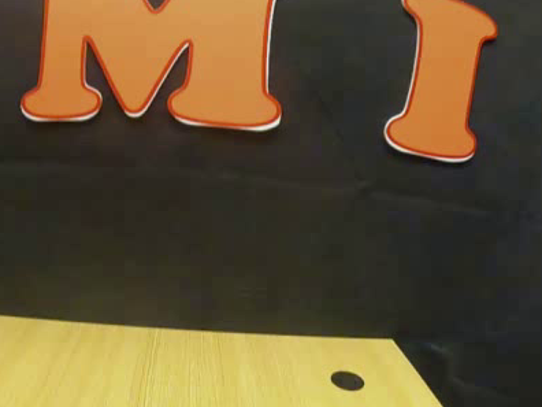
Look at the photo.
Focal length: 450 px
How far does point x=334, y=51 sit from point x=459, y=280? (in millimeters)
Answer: Just about 438 mm.
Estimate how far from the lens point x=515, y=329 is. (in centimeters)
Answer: Point x=515, y=329 sits about 69.8 cm away.
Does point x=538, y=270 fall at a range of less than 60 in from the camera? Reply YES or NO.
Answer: YES
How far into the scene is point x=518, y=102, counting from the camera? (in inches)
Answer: Close to 24.7 in.
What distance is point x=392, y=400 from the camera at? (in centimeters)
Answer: It's about 51.6 cm away.
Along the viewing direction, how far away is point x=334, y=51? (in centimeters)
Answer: About 58.1 cm from the camera.
